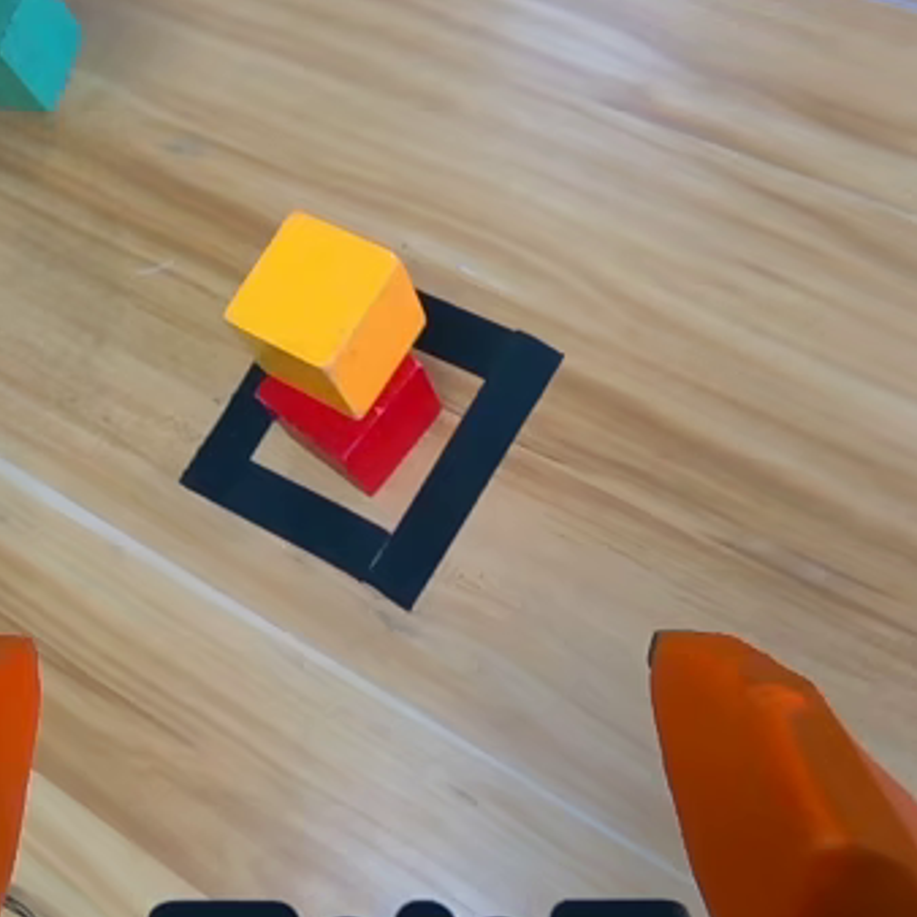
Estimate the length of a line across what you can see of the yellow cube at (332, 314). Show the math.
Real span: about 5.1 cm
Opposite edges: (255, 264), (401, 359)
Span in the image = sqrt((401 - 255)^2 + (359 - 264)^2) = 174 px
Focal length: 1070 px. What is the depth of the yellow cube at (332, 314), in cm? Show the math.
Distance from the camera = focal length * real span / span in the image = 1070 * 5.1 / 174 = 31.4 cm
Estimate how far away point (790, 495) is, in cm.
33.1
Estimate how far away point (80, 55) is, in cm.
44.9
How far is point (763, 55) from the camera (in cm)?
36.0
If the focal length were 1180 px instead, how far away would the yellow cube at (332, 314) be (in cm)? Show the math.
Distance from the camera = focal length * real span / span in the image = 1180 * 5.1 / 174 = 34.6 cm
